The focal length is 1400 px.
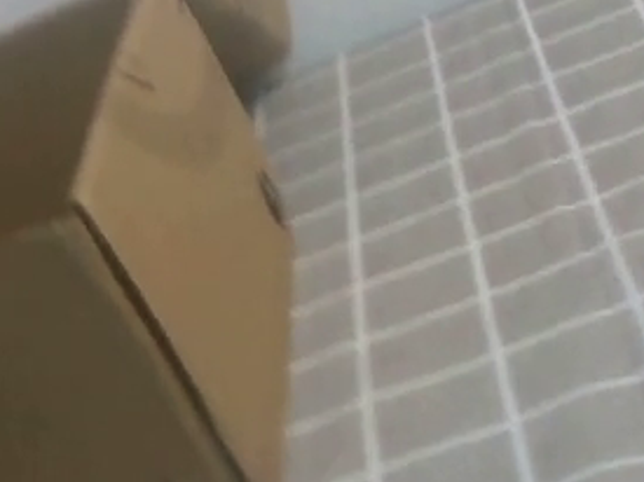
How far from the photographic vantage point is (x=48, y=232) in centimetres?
38.7

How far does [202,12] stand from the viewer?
2.015 feet

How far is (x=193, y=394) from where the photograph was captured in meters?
0.420

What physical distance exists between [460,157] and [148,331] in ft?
0.800

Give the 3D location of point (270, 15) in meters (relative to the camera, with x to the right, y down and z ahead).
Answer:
(-0.026, -0.112, 0.714)

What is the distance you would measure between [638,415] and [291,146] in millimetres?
320

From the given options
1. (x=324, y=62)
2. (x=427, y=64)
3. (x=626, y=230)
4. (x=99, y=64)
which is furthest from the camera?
(x=324, y=62)

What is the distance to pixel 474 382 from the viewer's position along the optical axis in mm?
474

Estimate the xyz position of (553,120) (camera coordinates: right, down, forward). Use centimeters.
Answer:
(9.7, -5.0, 60.8)

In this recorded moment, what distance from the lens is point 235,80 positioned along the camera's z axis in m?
0.717

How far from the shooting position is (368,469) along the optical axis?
0.458m

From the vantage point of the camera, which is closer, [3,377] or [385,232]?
[3,377]

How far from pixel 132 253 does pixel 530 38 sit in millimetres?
336

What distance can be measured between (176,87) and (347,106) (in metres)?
0.213

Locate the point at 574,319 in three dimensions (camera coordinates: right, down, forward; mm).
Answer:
(85, 27, 480)

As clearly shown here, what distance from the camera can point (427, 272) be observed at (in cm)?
54.6

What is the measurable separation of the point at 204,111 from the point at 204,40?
0.049m

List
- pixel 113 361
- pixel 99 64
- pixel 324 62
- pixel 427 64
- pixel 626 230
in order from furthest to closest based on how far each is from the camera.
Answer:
1. pixel 324 62
2. pixel 427 64
3. pixel 99 64
4. pixel 626 230
5. pixel 113 361

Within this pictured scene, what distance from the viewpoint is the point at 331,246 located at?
59.9 cm

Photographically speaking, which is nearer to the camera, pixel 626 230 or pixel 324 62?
pixel 626 230

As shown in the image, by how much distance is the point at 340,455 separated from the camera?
0.470 m

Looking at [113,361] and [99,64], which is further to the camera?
[99,64]

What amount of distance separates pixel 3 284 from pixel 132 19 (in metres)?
0.141
